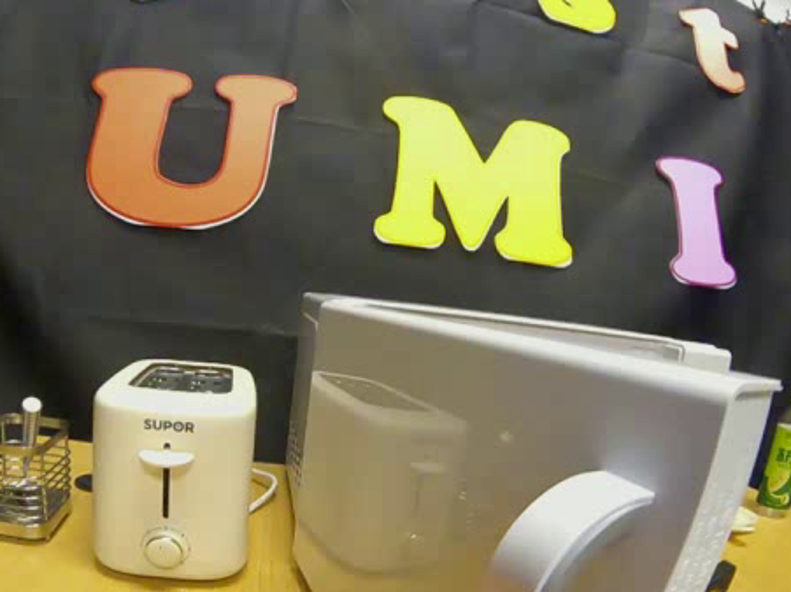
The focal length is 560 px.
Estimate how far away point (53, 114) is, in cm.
69.4
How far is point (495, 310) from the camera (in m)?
0.855
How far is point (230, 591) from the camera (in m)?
0.380
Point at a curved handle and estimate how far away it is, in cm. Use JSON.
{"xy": [586, 507], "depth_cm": 12.2}
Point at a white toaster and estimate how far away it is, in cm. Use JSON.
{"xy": [174, 405], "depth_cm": 37.0}
